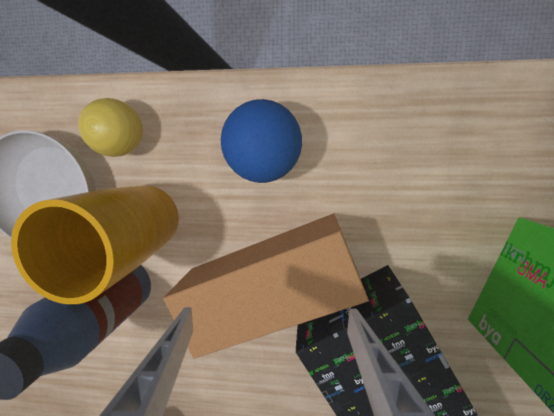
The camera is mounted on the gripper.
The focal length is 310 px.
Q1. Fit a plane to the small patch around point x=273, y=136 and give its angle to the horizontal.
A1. ~24 degrees

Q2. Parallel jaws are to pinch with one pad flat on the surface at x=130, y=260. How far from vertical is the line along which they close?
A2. ~89 degrees

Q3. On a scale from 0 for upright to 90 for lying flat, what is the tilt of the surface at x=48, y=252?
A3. ~0 degrees

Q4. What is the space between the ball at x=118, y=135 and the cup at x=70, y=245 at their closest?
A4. ~2.3 centimetres

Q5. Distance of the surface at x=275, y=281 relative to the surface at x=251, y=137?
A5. ~9.4 centimetres

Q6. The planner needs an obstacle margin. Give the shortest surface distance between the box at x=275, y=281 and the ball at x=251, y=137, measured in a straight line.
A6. ~4.4 centimetres

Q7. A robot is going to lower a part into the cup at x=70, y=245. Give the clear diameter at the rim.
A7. ~5.4 centimetres

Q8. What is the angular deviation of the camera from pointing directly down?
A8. ~13 degrees

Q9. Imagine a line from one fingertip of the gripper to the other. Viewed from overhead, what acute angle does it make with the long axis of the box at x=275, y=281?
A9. ~24 degrees

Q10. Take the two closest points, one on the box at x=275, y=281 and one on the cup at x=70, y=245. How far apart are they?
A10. ~2.8 centimetres

